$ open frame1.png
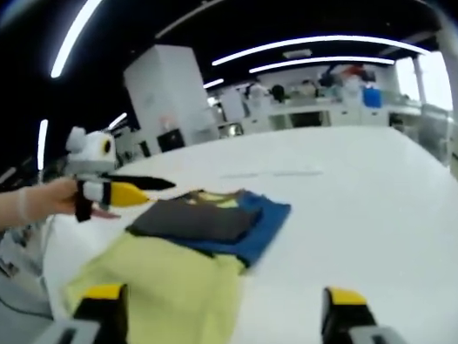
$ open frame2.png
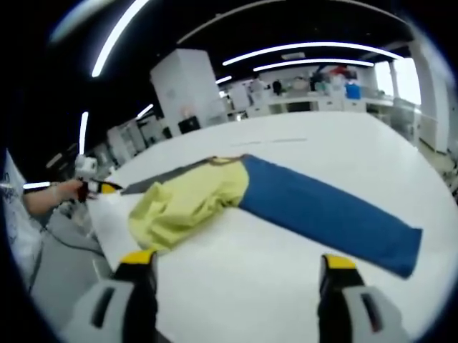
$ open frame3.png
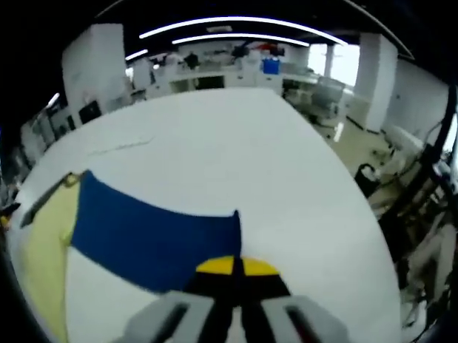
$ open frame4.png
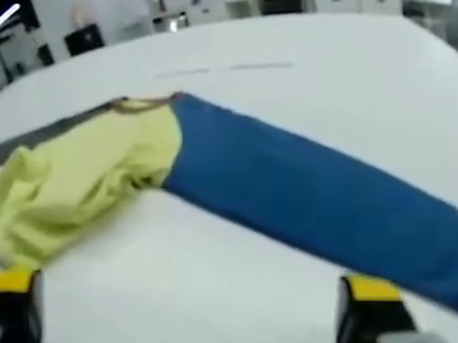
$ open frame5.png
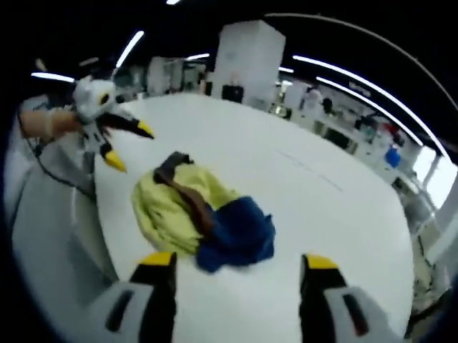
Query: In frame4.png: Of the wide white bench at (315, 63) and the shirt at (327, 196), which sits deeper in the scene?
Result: wide white bench
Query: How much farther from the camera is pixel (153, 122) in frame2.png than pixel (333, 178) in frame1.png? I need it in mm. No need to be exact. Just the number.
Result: 4479
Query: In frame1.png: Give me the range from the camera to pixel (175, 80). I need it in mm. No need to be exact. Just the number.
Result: 2689
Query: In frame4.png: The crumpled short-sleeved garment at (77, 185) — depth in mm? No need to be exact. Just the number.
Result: 221
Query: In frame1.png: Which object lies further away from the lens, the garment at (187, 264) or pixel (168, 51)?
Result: pixel (168, 51)
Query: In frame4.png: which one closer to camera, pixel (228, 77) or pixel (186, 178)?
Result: pixel (186, 178)
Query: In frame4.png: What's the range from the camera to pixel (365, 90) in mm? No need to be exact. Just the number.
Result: 348
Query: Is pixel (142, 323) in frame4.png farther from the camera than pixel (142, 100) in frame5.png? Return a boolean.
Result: false
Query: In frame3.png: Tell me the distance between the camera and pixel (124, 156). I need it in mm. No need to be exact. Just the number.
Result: 321
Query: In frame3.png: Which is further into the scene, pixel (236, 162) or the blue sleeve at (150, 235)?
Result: pixel (236, 162)
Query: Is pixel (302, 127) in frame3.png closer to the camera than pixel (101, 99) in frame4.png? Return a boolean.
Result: true
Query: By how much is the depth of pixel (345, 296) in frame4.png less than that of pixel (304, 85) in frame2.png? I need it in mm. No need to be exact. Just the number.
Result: 4235
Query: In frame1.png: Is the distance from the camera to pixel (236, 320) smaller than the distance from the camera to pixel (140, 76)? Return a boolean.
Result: true
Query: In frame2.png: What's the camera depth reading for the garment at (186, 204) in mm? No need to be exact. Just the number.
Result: 249
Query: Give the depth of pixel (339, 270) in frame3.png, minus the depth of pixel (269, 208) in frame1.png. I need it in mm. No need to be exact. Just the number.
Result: -194
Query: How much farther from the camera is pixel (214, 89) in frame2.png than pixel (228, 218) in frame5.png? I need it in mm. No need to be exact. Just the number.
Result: 2692
